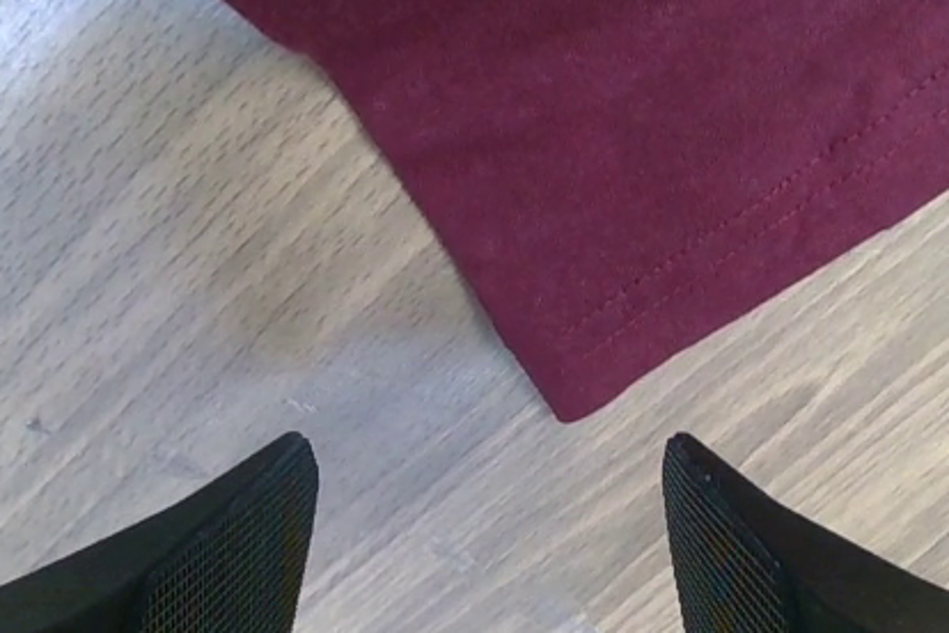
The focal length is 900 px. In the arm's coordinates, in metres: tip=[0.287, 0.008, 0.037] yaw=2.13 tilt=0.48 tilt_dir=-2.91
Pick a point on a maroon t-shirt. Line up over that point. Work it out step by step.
Maroon t-shirt: at (665, 37)
Spot straight below the gripper: (468, 366)
Offset right in the image ≈ 0.035 m
Offset up in the image ≈ 0.060 m
Image right, in the arm's axes = (cos(yaw), sin(yaw)) = (cos(2.13), sin(2.13)) = (-0.531, 0.848)
Image up, in the arm's axes = (-sin(yaw), cos(yaw)) = (-0.848, -0.531)
Move = offset right × image right + offset up × image up = 0.035 × (-0.531, 0.848) + 0.060 × (-0.848, -0.531) = (-0.069, -0.002) m
New position = tip + move = (0.287, 0.008) + (-0.069, -0.002) = (0.218, 0.006) m
Distance to move = √((-0.069)² + (-0.002)²) = 0.069 m
Already lined up (within 0.02 m)? 0.069 ≥ 0.02, so no
